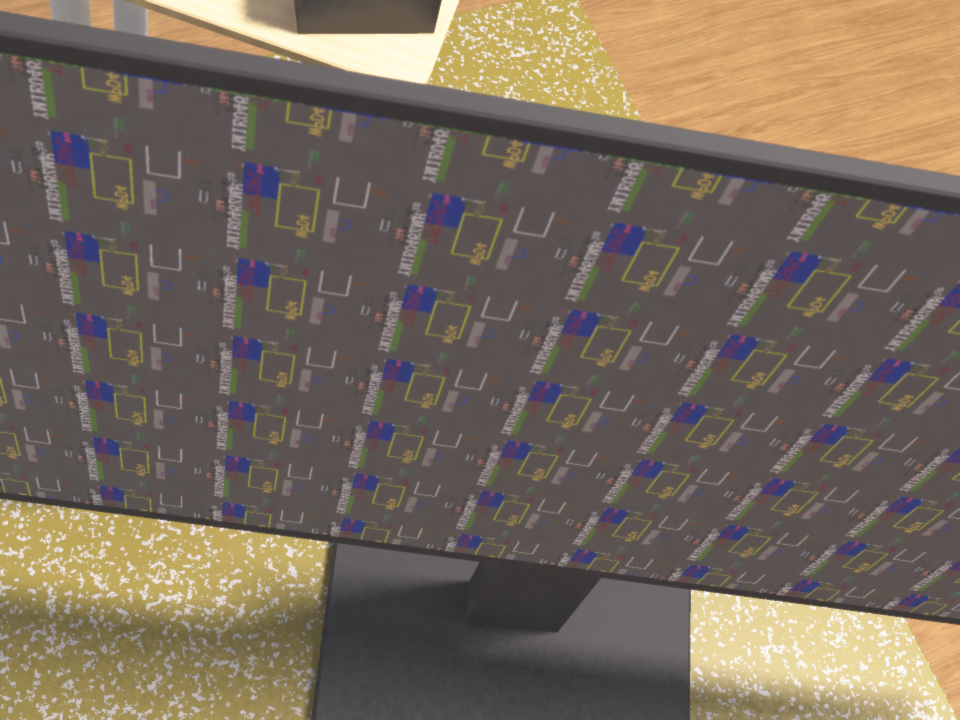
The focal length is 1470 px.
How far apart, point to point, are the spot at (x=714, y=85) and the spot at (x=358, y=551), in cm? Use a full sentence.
A straight line from the spot at (x=714, y=85) to the spot at (x=358, y=551) would be 141.6 centimeters long.
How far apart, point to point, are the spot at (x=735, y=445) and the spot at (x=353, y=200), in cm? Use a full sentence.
A straight line from the spot at (x=735, y=445) to the spot at (x=353, y=200) would be 21.6 centimeters long.
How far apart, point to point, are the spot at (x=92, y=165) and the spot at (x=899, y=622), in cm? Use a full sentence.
A straight line from the spot at (x=92, y=165) to the spot at (x=899, y=622) would be 65.0 centimeters long.
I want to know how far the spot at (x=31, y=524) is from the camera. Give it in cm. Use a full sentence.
The spot at (x=31, y=524) has a depth from the camera of 85.3 centimeters.
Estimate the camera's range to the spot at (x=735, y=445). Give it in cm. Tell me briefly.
The camera depth at the spot at (x=735, y=445) is 59.4 centimeters.
